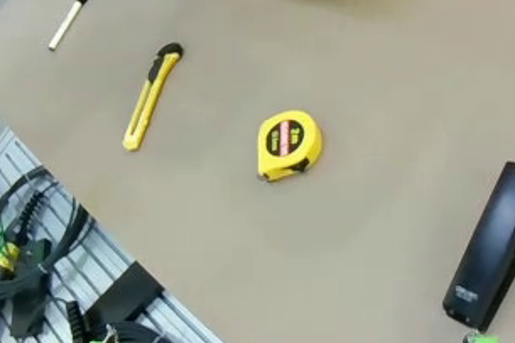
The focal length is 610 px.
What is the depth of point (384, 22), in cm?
58.8
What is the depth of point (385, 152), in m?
0.52
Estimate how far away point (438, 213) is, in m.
0.47
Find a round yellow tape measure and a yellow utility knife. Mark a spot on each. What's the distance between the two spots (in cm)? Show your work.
Round yellow tape measure: at (289, 137), depth ≈ 54.9 cm
Yellow utility knife: at (169, 53), depth ≈ 71.0 cm
Gap across the image ≈ 17.6 cm
Depth gap = 71.0 - 54.9 = 16.1 cm
Distance = sqrt(gap across the image^2 + depth gap^2) = sqrt(17.6^2 + 16.1^2) = 23.9 cm
